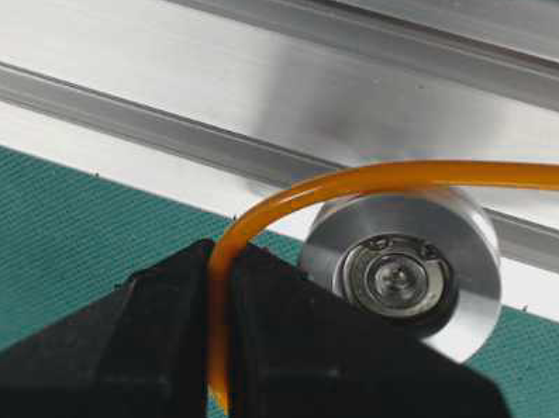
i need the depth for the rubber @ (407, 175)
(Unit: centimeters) 14.9 cm
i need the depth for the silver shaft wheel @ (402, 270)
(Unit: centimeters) 15.3 cm
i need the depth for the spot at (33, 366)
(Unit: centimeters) 8.8 cm
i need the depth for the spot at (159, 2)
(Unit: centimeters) 18.3 cm
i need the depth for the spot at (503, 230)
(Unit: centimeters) 19.0 cm
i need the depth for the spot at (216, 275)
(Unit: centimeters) 14.8 cm
